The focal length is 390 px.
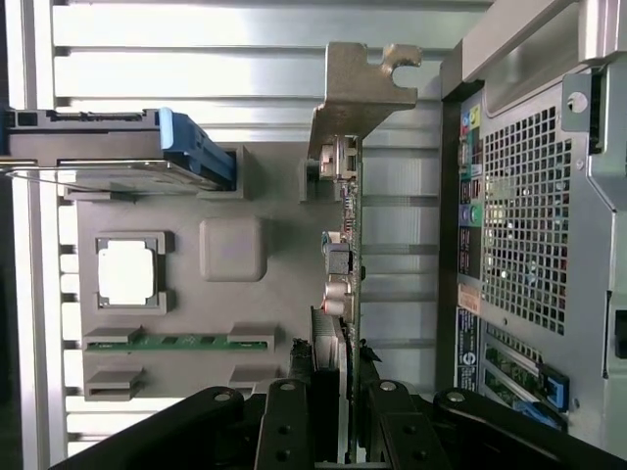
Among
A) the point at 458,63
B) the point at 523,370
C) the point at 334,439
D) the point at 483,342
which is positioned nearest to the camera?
the point at 334,439

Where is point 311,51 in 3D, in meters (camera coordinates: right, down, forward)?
(-0.001, -0.152, 0.310)

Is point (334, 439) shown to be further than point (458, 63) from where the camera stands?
No

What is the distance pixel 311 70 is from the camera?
0.311m

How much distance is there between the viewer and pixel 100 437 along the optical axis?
325 millimetres

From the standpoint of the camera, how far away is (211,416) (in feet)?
0.303

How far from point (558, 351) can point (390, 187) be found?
0.174 metres

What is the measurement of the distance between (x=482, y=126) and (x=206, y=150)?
0.185m

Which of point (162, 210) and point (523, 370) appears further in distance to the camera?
point (162, 210)

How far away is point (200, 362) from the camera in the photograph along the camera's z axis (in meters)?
0.316

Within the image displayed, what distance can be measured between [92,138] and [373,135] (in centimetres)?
21.6

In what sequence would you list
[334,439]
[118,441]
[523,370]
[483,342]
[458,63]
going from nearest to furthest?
[118,441] < [334,439] < [523,370] < [458,63] < [483,342]

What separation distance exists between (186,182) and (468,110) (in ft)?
0.678

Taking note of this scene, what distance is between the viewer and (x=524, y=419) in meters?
0.092

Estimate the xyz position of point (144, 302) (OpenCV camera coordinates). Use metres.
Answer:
(-0.130, 0.048, 0.297)

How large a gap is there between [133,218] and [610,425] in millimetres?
318

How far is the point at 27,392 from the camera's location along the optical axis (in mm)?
319

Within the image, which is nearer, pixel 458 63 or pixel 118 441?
pixel 118 441

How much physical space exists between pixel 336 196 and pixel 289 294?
0.088 meters

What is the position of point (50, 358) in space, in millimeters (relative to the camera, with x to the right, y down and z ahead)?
(-219, 100, 318)

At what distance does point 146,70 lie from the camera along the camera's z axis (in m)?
0.309

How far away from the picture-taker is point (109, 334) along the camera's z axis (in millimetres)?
293

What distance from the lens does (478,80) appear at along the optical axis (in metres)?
0.257
